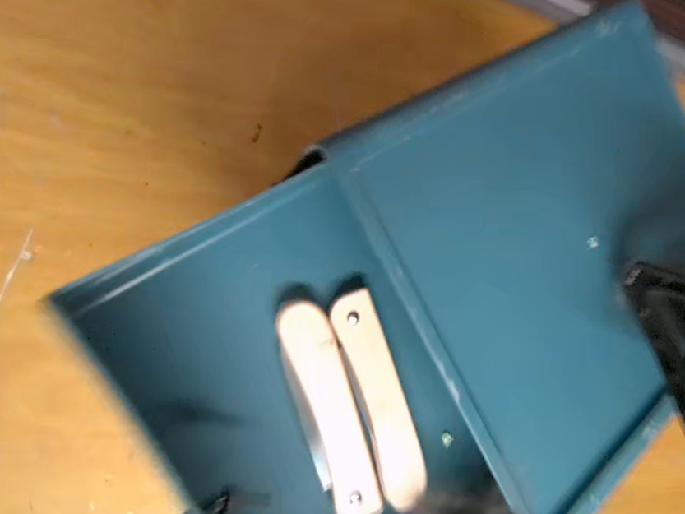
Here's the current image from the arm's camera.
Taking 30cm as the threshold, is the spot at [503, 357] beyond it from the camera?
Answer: Nope.
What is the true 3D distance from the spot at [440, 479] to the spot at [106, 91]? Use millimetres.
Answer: 315mm.
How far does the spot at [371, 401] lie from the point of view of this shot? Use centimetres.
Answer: 26.5cm.
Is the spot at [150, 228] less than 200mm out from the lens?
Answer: Nope.
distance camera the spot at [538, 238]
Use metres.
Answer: 0.238m.
